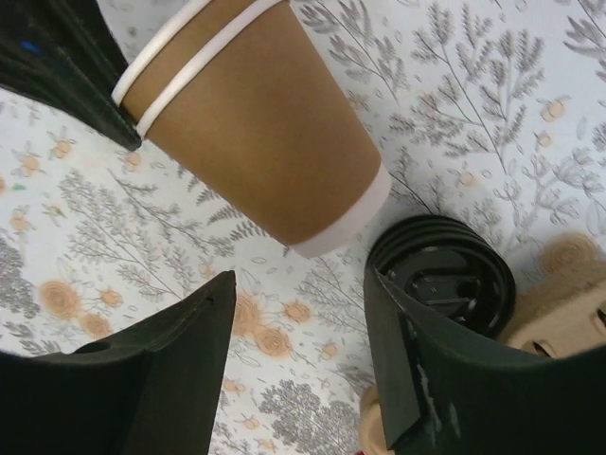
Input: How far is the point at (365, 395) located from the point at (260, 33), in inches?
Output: About 9.9in
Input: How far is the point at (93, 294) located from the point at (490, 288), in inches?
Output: About 13.0in
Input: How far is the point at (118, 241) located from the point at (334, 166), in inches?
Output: About 9.6in
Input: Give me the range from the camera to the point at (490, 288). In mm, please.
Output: About 231mm
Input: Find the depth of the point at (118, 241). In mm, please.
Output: About 320mm
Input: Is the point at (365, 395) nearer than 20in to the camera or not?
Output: Yes
